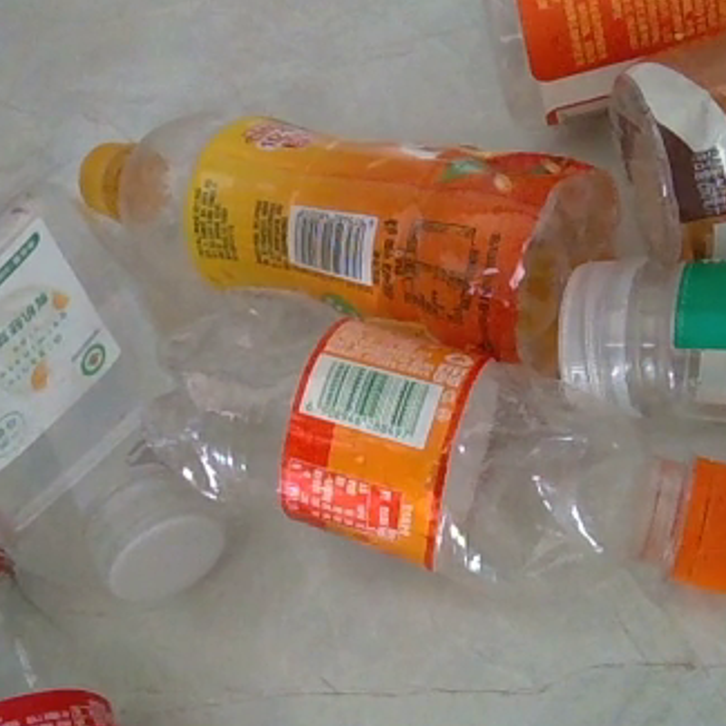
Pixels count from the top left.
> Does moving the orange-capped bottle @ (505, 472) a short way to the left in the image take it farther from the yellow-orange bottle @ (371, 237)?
no
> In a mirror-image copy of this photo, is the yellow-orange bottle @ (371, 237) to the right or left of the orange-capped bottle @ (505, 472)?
right
